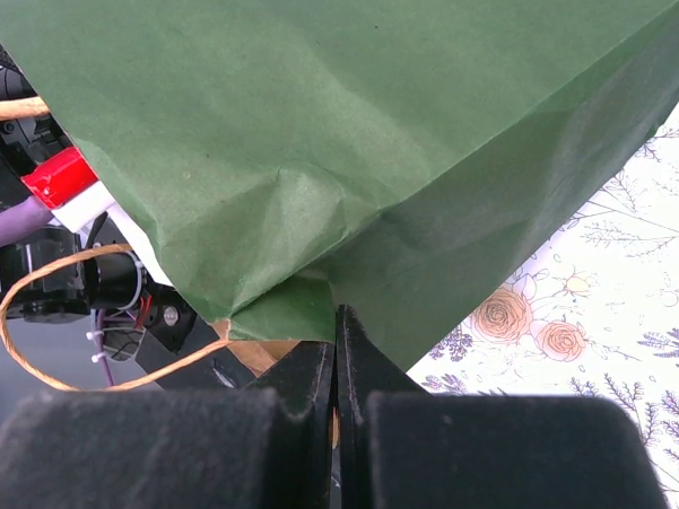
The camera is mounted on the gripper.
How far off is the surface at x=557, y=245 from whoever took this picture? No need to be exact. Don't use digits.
Twenty-nine centimetres
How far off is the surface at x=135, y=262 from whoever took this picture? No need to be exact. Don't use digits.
Forty-six centimetres
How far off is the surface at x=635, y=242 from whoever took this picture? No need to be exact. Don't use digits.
Twenty-seven centimetres
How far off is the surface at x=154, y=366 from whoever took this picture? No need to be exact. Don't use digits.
Forty-seven centimetres
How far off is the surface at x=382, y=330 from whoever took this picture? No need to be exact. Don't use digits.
Sixteen centimetres
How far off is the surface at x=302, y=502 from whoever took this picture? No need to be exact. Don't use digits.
Five centimetres
